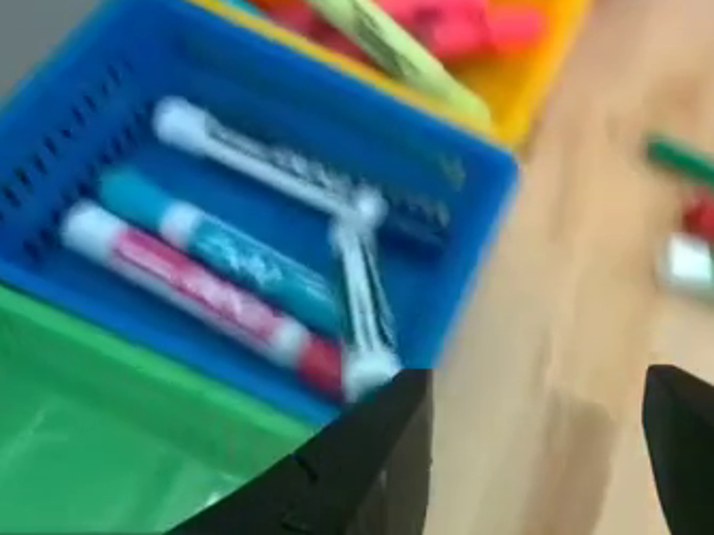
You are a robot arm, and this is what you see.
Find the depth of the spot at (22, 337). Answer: 8.7 inches
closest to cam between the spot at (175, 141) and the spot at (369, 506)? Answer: The spot at (369, 506)
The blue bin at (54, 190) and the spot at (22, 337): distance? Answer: 2.3 inches
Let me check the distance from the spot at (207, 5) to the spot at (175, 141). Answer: 2.1 inches
